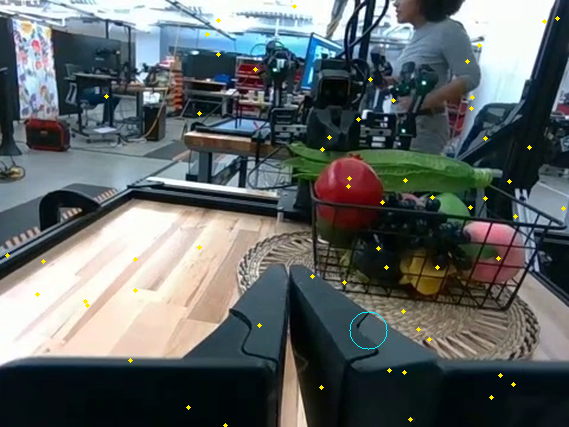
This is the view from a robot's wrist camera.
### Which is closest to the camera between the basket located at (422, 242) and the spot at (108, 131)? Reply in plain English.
The closer one is the basket located at (422, 242).

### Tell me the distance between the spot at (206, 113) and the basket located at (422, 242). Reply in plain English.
I'd say 518 cm.

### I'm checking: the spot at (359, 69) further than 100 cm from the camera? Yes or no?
No.

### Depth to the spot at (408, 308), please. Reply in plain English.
About 47 cm.

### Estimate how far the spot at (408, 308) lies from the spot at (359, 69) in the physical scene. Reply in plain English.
Somewhere around 38 cm.

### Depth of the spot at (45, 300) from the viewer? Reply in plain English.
I'd estimate 40 cm.

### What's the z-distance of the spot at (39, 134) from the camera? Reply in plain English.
449 cm.

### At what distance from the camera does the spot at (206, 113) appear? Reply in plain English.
About 529 cm from the camera.

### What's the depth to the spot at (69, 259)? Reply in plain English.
50 cm or so.

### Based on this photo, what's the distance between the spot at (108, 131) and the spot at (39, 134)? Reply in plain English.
Roughly 90 cm.

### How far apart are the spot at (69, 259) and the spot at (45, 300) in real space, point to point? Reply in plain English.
Roughly 10 cm.

